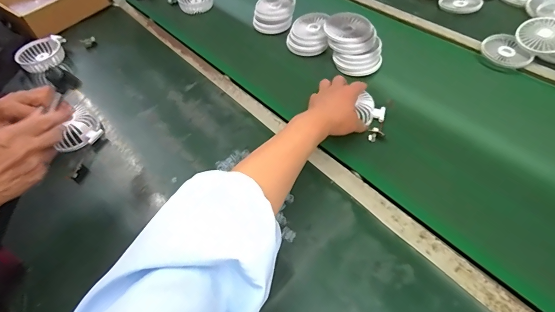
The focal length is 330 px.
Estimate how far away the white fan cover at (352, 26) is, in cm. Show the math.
Endpoints: (323, 27), (374, 27)
Real size ≈ 9.6 cm
Apparent size = 374 - 323 = 51 px
Depth = focal length × real size / apparent size = 330 × 9.6 / 51 = 62.1 cm
